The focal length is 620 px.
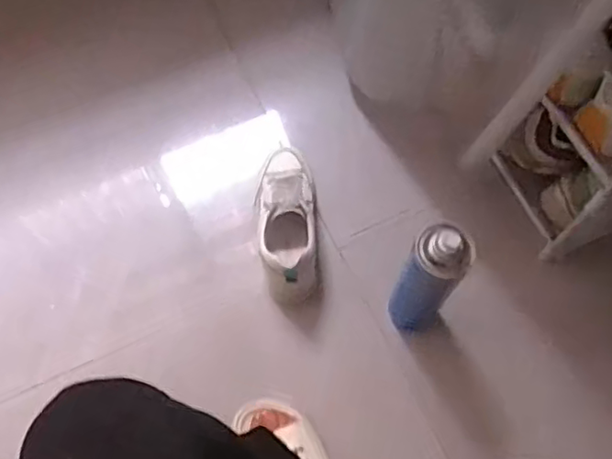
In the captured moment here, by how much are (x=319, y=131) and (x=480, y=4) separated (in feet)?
1.69

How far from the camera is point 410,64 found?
2.742 feet

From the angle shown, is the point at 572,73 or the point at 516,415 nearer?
the point at 572,73

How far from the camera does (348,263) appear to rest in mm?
847

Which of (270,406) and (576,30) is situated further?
(270,406)

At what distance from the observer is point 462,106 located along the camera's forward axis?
2.676 ft

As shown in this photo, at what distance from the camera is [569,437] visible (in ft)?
2.66

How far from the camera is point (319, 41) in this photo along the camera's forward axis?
3.682ft

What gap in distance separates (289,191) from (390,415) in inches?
12.93

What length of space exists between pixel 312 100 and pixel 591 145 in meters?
0.58

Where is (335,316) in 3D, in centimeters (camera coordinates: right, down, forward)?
(4.0, 11.8, 84.4)

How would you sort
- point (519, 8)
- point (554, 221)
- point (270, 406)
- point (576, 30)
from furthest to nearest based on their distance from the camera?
point (554, 221) > point (270, 406) > point (519, 8) > point (576, 30)

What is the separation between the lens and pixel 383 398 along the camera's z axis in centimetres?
83.2

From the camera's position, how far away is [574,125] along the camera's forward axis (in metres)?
0.72

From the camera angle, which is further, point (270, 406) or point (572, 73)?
point (270, 406)

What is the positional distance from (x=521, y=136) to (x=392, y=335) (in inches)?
12.30

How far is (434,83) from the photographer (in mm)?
831

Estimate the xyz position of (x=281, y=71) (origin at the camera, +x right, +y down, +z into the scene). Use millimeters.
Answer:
(-46, -293, 1144)

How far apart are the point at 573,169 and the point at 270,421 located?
49.3 centimetres

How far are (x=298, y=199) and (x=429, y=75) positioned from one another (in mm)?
239

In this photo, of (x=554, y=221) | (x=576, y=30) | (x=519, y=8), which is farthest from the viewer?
(x=554, y=221)

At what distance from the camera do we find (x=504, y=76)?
2.402ft

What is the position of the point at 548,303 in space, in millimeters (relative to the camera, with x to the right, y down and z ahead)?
(335, 102, 865)
